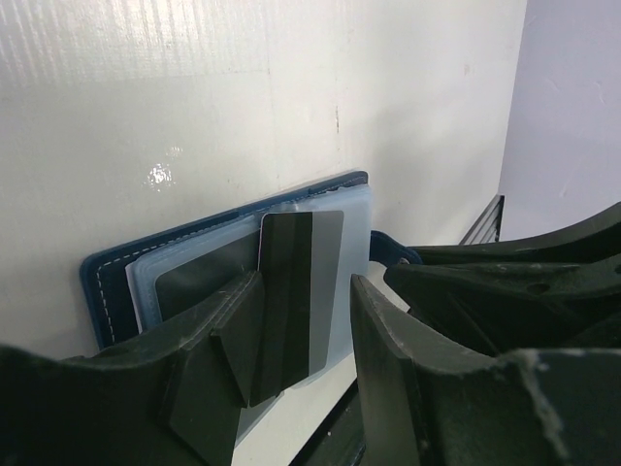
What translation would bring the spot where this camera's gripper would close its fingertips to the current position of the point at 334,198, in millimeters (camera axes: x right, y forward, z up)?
(14, 34, 35)

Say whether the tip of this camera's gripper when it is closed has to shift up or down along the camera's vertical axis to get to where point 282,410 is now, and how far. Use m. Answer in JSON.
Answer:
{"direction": "down", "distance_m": 0.078}

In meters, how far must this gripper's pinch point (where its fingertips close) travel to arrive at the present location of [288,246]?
0.020

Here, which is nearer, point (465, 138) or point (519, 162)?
point (465, 138)

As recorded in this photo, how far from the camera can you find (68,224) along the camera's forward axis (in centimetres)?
9.7

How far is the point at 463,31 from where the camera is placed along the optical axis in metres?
0.326

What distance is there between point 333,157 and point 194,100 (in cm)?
9.0

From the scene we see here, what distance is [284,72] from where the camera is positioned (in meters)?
0.153

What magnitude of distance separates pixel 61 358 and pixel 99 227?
38mm

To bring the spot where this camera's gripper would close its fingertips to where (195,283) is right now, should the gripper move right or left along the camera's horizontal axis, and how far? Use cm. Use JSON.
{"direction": "left", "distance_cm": 3.6}

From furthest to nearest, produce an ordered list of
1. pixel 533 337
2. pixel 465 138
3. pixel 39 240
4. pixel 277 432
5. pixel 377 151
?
1. pixel 465 138
2. pixel 377 151
3. pixel 277 432
4. pixel 533 337
5. pixel 39 240

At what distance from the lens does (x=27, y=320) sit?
0.094m

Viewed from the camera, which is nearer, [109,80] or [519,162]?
[109,80]

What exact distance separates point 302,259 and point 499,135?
49.9 cm

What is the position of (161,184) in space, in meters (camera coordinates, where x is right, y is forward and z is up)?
(-0.048, 0.118, 0.016)

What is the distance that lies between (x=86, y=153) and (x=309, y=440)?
21.9 cm

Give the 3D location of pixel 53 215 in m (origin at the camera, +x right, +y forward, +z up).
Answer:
(-0.065, 0.094, 0.005)

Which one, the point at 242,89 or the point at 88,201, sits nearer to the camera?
the point at 88,201

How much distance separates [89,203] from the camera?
10.1cm

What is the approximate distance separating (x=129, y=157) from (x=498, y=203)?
2.227 feet

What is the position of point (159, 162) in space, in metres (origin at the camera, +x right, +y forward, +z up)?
(-0.047, 0.115, 0.023)

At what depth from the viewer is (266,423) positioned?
19.6 centimetres

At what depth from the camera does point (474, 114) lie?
1.356 ft

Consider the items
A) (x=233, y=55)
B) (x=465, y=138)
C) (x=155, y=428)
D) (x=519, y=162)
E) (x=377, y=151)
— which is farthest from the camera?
(x=519, y=162)

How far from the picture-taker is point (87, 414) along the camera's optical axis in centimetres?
4.4

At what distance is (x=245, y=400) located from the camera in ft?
0.396

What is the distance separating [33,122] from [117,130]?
2.0 centimetres
